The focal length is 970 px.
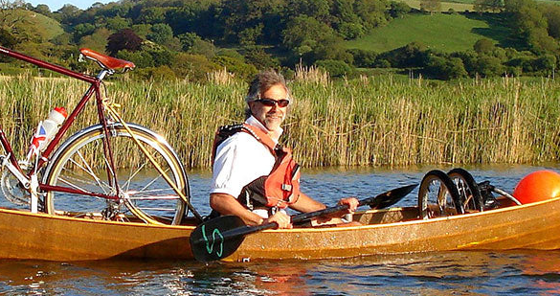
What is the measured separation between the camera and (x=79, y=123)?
14.7m

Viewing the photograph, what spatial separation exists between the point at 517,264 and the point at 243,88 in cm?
996

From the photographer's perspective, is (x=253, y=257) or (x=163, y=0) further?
(x=163, y=0)

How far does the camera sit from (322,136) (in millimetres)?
16469

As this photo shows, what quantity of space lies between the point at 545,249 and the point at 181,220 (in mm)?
3244

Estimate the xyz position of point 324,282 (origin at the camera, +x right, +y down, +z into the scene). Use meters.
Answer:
(0.33, 0.98, 7.16)

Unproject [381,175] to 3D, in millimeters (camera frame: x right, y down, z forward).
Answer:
(1569, 429, 15159)

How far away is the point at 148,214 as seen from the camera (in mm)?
8548

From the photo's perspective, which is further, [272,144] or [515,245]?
[515,245]

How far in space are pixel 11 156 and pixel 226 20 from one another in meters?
59.8

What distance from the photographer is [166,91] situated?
53.8 ft

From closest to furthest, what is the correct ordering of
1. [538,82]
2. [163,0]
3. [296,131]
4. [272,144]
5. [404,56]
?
[272,144] → [296,131] → [538,82] → [404,56] → [163,0]

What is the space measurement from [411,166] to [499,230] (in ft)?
27.6

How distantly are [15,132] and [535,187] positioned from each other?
8.56 meters

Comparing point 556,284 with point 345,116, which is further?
point 345,116

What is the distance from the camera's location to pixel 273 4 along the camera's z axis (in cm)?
6571

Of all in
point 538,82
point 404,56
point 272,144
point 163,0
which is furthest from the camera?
point 163,0

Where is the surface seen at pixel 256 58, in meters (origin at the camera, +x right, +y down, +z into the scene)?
(-1.35, -5.02, 54.58)

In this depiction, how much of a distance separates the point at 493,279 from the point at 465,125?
10.1 meters

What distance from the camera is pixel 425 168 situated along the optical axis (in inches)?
653

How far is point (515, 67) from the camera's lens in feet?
178

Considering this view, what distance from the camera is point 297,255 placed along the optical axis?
7650 mm

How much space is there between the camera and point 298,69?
796 inches
